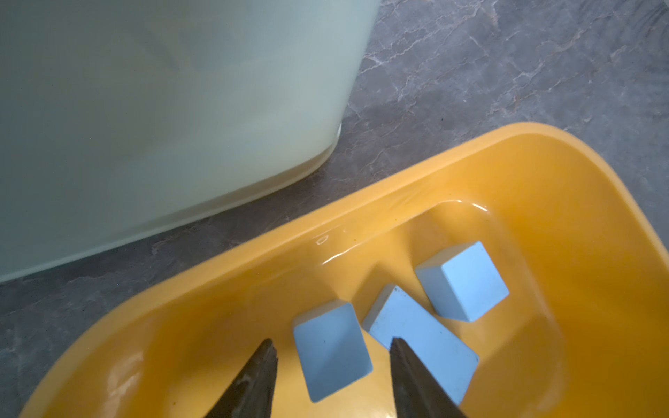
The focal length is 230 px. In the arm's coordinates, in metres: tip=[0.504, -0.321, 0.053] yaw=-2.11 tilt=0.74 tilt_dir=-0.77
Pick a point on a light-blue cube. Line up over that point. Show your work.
Light-blue cube: pixel (331, 356)
Going straight down, the gripper lands at: (328, 336)
Gap right in the image ≈ 0.002 m
Gap up in the image ≈ -0.007 m
Image right, in the arm's axes = (cos(yaw), sin(yaw)) = (cos(-2.11), sin(-2.11)) = (-0.513, -0.858)
Image up, in the arm's axes = (-sin(yaw), cos(yaw)) = (0.858, -0.513)
Move = gap right * image right + gap up * image up = 0.002 * (-0.513, -0.858) + (-0.007) * (0.858, -0.513) = (-0.007, 0.002) m
Target = tip + move = (0.504, -0.321) + (-0.007, 0.002) = (0.497, -0.319) m
Distance to move = sqrt((-0.007)^2 + 0.002^2) = 0.007 m
Lined up already (within 0.02 m)? 0.007 < 0.02, so yes
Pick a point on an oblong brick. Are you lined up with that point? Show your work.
Oblong brick: pixel (420, 340)
Going straight down, the gripper lands at: (328, 336)
Gap right in the image ≈ 0.053 m
Gap up in the image ≈ -0.007 m
Image right, in the arm's axes = (cos(yaw), sin(yaw)) = (cos(-2.11), sin(-2.11)) = (-0.513, -0.858)
Image up, in the arm's axes = (-sin(yaw), cos(yaw)) = (0.858, -0.513)
Move = gap right * image right + gap up * image up = 0.053 * (-0.513, -0.858) + (-0.007) * (0.858, -0.513) = (-0.033, -0.042) m
Target = tip + move = (0.504, -0.321) + (-0.033, -0.042) = (0.471, -0.363) m
Distance to move = sqrt((-0.033)^2 + (-0.042)^2) = 0.053 m
Lined up (within 0.02 m)? 0.053 >= 0.02, so no
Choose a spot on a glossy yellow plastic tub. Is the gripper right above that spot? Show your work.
Glossy yellow plastic tub: pixel (398, 181)
Going straight down, the gripper lands at: (328, 336)
Gap right in the image ≈ 0.022 m
Gap up in the image ≈ 0.057 m
Image right, in the arm's axes = (cos(yaw), sin(yaw)) = (cos(-2.11), sin(-2.11)) = (-0.513, -0.858)
Image up, in the arm's axes = (-sin(yaw), cos(yaw)) = (0.858, -0.513)
Move = gap right * image right + gap up * image up = 0.022 * (-0.513, -0.858) + 0.057 * (0.858, -0.513) = (0.038, -0.048) m
Target = tip + move = (0.504, -0.321) + (0.038, -0.048) = (0.542, -0.369) m
Distance to move = sqrt(0.038^2 + (-0.048)^2) = 0.061 m
Lined up (within 0.02 m)? 0.061 >= 0.02, so no
